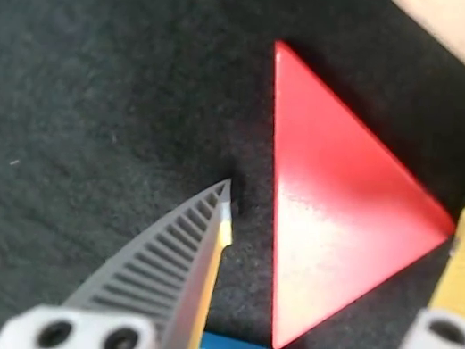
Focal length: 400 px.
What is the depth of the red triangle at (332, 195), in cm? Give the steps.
Real span ≈ 3.9 cm
Opposite edges: (274, 195), (432, 197)
Span in pixels = √((432 − 274)² + (197 − 195)²) = 158 px
Distance from the camera = focal length × real span ÷ span in pixels = 400 × 3.9 ÷ 158 = 9.9 cm
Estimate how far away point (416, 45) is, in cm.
8.9
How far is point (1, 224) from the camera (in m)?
0.113
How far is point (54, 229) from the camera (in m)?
0.114
